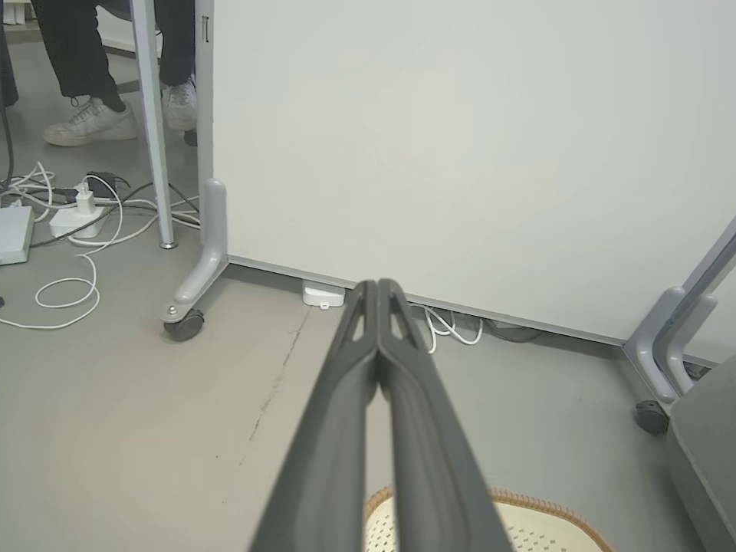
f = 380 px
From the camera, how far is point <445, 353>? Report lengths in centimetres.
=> 80.7 centimetres
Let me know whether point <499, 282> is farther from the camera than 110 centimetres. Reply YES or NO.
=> NO
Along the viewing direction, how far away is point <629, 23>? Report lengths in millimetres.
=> 500 millimetres
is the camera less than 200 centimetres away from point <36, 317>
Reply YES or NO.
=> YES
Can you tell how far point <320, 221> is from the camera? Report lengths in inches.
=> 29.4 inches
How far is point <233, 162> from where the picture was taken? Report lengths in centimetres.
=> 70.0 centimetres
